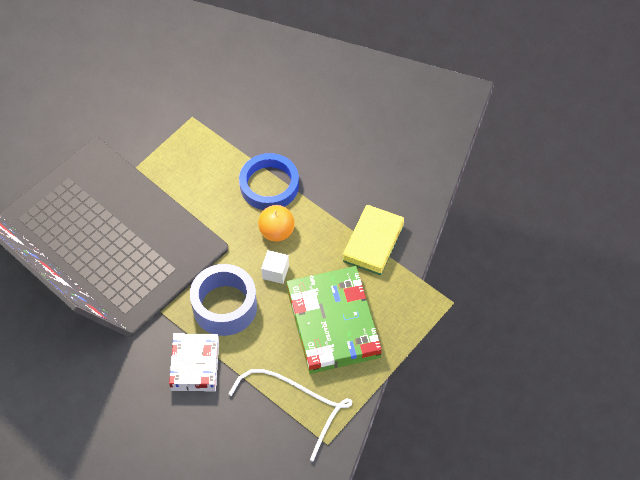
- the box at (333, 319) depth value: 6.3 feet
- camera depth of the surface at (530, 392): 8.8 feet
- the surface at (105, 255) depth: 6.5 feet
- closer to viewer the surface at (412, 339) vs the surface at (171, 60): the surface at (412, 339)
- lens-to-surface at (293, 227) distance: 6.5 feet
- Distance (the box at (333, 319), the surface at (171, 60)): 2.0 feet
